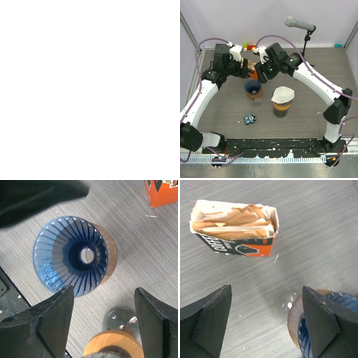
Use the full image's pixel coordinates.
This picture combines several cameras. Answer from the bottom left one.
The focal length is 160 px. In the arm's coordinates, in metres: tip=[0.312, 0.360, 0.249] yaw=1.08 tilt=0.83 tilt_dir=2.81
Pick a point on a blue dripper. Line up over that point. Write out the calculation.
Blue dripper: pixel (62, 252)
Spot straight below the gripper: (122, 271)
Gap right in the picture ≈ -0.074 m
Gap up in the picture ≈ 0.038 m
Picture right, in the arm's axes = (cos(yaw), sin(yaw)) = (cos(1.08), sin(1.08)) = (0.471, 0.882)
Picture up, in the arm's axes = (-sin(yaw), cos(yaw)) = (-0.882, 0.471)
Move = gap right · picture right + gap up · picture up = -0.074 · (0.471, 0.882) + 0.038 · (-0.882, 0.471) = (-0.068, -0.047) m
New position = tip + move = (0.312, 0.360) + (-0.068, -0.047) = (0.244, 0.313) m
Length of the move = √((-0.068)² + (-0.047)²) = 0.083 m
Already lined up (within 0.02 m)? 0.083 ≥ 0.02, so no
